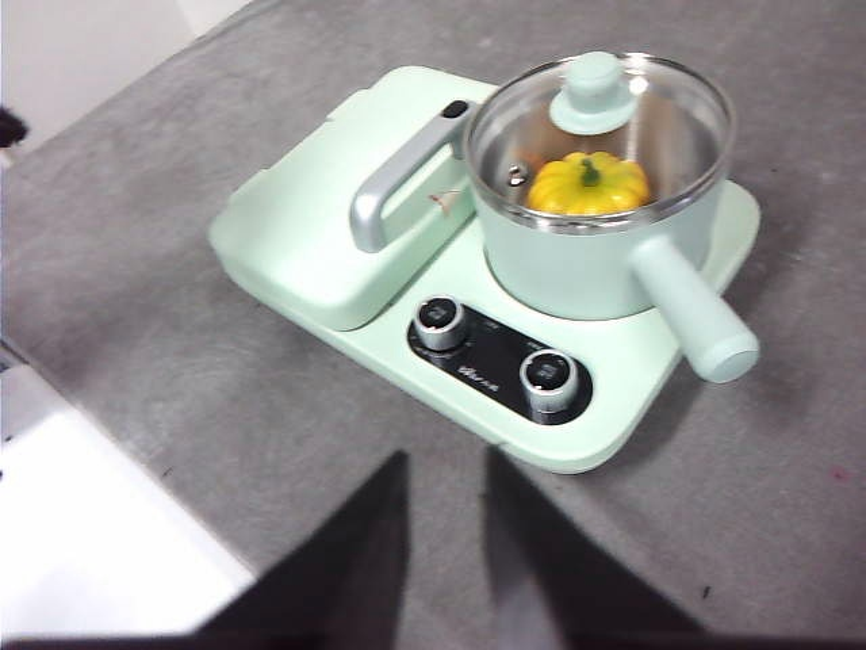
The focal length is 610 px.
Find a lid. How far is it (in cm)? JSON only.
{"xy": [642, 109], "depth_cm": 37.8}
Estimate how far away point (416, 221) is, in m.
0.437
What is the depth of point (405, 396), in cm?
45.3
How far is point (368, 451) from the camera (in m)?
0.431
